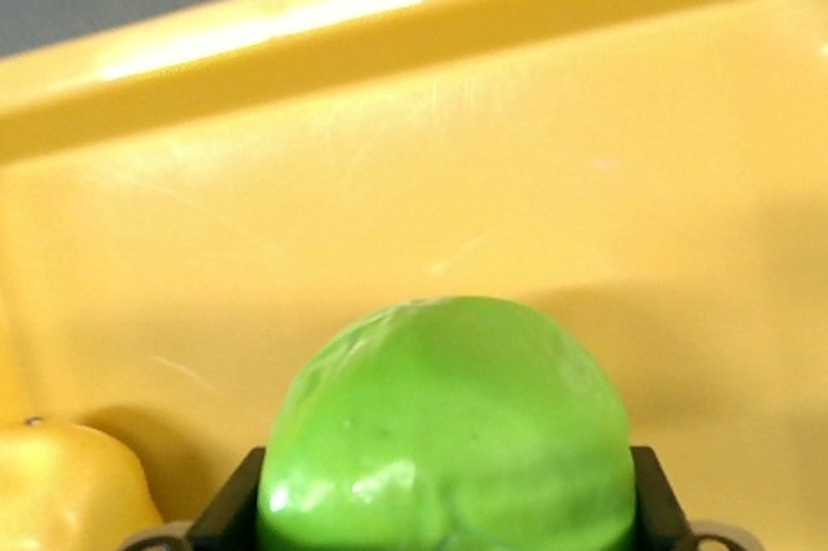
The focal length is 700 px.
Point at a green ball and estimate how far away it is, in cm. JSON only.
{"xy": [446, 517], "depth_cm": 11.5}
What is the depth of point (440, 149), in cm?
19.9
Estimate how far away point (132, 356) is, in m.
0.225
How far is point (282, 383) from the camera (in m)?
0.218
